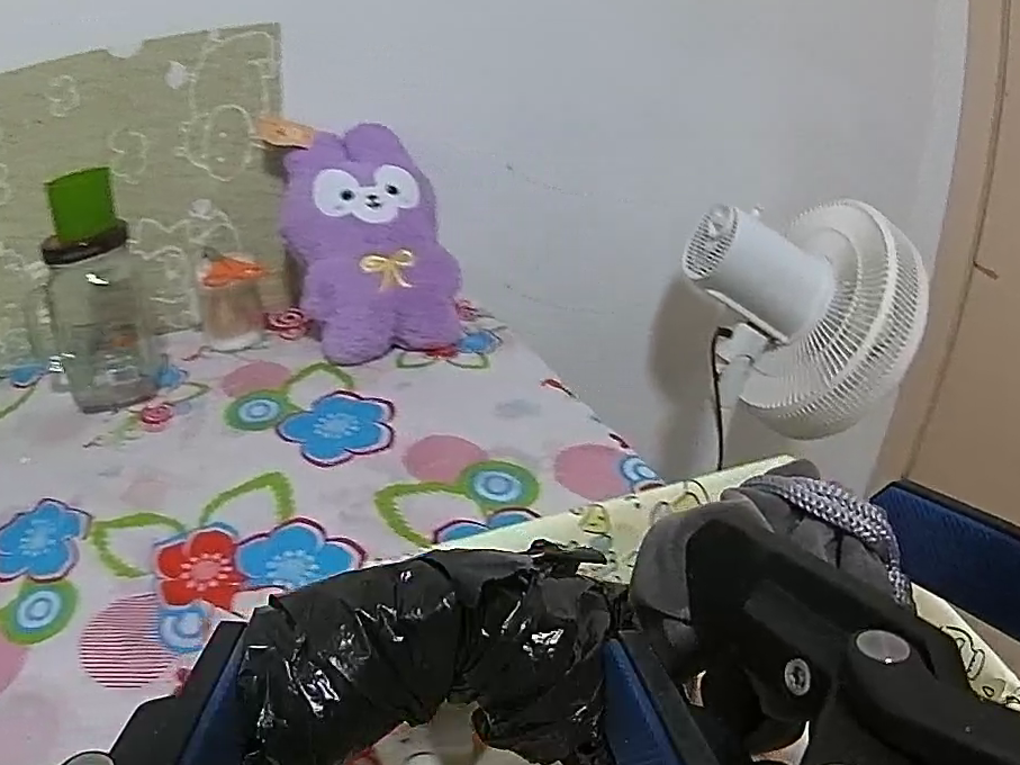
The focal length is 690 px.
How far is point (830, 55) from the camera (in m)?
0.70
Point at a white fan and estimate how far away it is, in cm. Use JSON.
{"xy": [833, 298], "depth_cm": 63.5}
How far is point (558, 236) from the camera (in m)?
0.74
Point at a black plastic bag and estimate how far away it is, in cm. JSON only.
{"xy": [346, 658], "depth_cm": 10.3}
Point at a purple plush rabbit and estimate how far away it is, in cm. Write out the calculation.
Location: (359, 212)
Edge pixels: (301, 260), (435, 226)
Size in the image = √((435 − 301)² + (260 − 226)²) = 138 px
Physical size ≈ 11.6 cm
Depth = focal length × physical size / size in the image = 690 × 11.6 / 138 = 58.0 cm
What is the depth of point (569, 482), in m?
0.42
